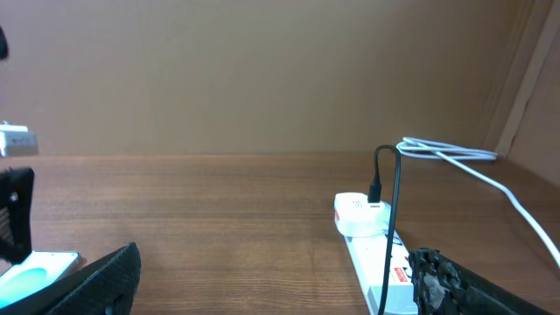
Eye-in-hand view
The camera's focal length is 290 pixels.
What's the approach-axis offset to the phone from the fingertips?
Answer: roughly 17.2 cm
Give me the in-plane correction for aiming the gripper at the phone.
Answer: left 27.1 cm / down 18.2 cm
